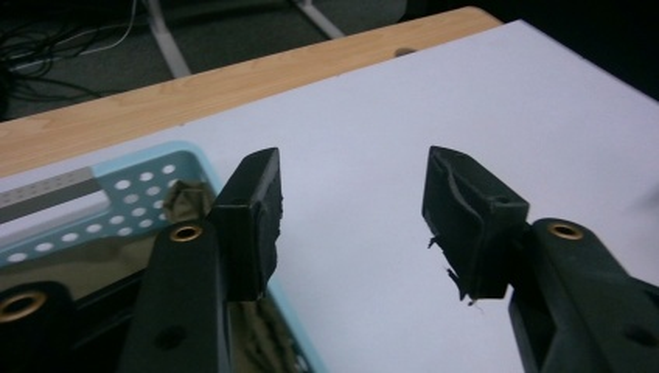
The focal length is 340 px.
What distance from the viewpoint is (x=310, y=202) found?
321 mm

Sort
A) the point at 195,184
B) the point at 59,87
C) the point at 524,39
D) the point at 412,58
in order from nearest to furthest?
the point at 195,184 → the point at 412,58 → the point at 524,39 → the point at 59,87

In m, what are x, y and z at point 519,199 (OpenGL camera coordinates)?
(0.043, -0.003, -0.076)

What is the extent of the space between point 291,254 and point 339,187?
86 millimetres

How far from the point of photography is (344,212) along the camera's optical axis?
319 mm

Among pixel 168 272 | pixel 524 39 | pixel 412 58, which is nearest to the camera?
pixel 168 272

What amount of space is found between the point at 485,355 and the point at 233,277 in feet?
0.825

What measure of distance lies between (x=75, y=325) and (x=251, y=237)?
3.5 cm

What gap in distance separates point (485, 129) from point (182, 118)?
1.199 feet

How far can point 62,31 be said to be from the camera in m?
1.560

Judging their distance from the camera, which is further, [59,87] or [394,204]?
[59,87]

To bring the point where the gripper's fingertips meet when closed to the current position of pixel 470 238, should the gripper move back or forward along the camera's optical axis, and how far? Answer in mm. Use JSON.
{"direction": "back", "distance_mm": 30}

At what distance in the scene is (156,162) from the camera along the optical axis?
22.8 cm

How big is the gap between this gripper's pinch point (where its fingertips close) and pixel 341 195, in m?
0.220

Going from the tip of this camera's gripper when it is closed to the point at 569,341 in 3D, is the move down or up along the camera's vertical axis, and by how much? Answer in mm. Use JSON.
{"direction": "down", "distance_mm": 23}

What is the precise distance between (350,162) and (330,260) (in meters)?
0.115

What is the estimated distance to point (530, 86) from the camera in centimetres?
49.5

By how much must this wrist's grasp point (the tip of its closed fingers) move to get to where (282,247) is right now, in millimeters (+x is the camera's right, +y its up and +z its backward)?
(-51, -50, -177)

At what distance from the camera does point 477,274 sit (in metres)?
0.081

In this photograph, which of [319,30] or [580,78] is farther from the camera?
[319,30]

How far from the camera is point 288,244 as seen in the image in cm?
29.2

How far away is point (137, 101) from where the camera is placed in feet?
1.293

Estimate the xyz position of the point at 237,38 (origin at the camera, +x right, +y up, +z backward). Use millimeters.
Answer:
(-459, 737, -1663)

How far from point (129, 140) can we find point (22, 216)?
0.172 meters

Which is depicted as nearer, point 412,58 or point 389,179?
point 389,179

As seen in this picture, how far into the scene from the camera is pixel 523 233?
0.076m

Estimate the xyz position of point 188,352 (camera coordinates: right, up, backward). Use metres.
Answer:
(-0.020, -0.024, -0.049)
